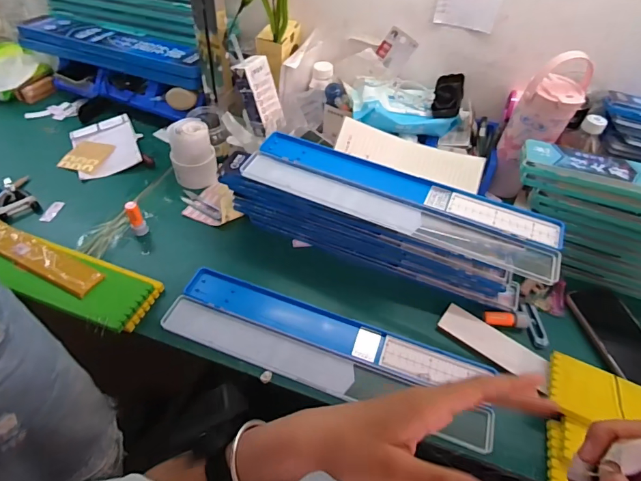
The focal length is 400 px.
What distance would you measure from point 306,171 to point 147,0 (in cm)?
54.5

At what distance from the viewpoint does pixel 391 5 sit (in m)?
0.698

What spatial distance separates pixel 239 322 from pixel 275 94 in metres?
0.414

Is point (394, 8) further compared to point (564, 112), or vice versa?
point (394, 8)

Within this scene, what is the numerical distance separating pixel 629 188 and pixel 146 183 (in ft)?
2.456

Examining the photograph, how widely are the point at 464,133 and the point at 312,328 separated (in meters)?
0.446

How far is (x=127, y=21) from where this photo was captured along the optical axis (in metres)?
0.872

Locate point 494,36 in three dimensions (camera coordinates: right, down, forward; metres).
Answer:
(0.295, -0.345, 0.683)

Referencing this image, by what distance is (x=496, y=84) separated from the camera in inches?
28.64

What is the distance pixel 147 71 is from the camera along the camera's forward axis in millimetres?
787

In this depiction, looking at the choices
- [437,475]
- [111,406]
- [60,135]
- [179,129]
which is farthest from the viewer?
[60,135]

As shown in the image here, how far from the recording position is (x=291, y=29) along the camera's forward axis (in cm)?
76.3

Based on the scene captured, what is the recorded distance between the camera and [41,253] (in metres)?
0.592

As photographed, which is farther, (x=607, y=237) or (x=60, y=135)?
(x=60, y=135)

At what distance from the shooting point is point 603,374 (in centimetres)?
49.7

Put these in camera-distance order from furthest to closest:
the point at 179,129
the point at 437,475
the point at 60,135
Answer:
the point at 60,135
the point at 179,129
the point at 437,475

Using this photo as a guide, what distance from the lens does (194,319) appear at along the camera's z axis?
0.558 metres

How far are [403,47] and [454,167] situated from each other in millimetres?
244

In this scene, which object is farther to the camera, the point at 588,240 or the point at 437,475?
the point at 588,240

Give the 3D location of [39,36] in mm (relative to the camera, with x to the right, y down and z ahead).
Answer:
(-579, -420, 831)

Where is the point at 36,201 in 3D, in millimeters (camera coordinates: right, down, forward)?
(-487, -67, 692)

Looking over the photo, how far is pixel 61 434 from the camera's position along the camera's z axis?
42.5 centimetres

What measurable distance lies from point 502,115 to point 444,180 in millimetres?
199
